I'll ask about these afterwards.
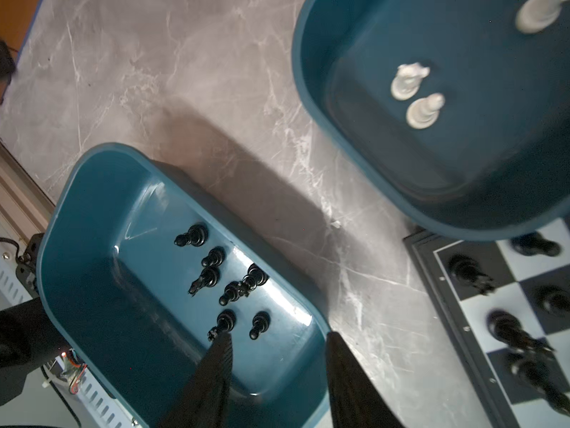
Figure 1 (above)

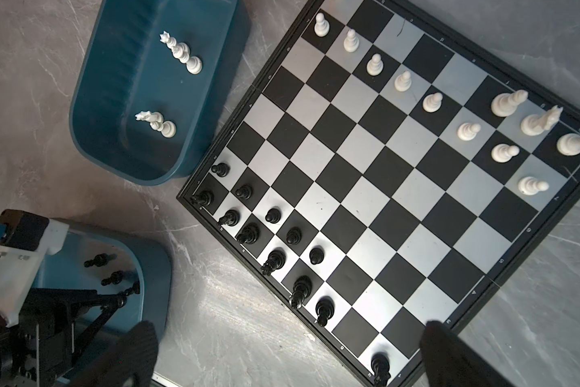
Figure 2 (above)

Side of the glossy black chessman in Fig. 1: left.
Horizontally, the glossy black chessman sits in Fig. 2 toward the right.
